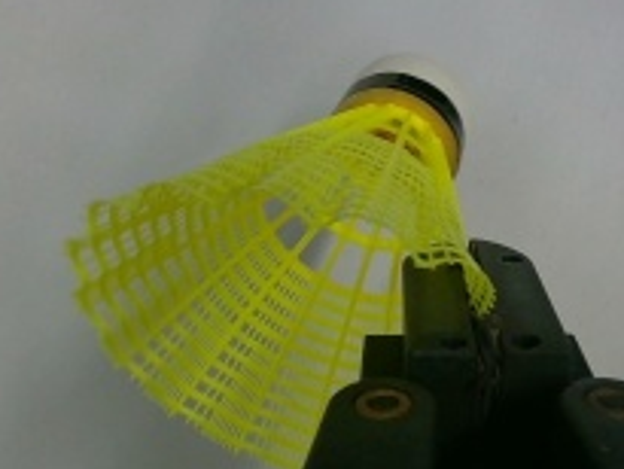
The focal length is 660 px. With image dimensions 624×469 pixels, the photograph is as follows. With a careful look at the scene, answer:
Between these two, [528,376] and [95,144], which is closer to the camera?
[528,376]

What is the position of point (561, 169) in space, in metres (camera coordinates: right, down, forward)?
(0.076, -0.020, 0.194)

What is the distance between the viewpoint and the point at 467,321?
85mm

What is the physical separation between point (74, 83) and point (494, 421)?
0.171m

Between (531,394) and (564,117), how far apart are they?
14.2 centimetres

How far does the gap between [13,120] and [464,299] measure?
0.531 ft

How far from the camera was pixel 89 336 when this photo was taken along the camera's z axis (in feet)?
0.635

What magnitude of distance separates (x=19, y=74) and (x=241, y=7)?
0.067 metres

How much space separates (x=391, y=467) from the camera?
0.062 metres

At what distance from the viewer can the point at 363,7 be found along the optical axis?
205mm

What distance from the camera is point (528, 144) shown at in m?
0.195

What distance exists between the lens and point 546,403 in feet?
0.247

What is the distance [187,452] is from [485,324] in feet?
0.418

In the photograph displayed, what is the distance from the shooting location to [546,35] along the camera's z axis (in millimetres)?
200

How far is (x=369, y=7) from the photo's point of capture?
204mm

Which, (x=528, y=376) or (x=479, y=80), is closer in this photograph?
(x=528, y=376)

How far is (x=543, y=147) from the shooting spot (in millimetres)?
195

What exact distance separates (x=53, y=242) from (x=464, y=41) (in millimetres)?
135

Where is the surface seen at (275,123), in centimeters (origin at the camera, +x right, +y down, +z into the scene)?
(-1.0, -3.3, 20.0)

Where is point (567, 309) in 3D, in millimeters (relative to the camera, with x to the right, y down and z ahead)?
(76, 22, 187)
